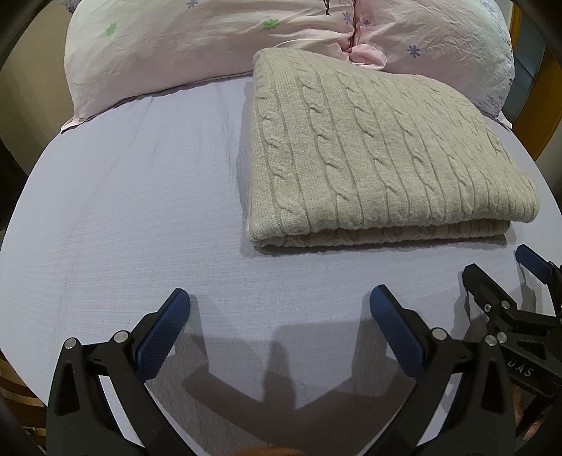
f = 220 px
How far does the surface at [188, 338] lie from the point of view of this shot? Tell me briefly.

The camera is 101 mm from the surface at [188, 338].

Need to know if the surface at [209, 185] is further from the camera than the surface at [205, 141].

No.

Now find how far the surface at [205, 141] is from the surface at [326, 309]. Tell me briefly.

About 164 mm.

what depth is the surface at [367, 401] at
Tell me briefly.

It's 83 mm away.

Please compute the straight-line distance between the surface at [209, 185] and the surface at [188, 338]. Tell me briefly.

Straight line: 104 mm.

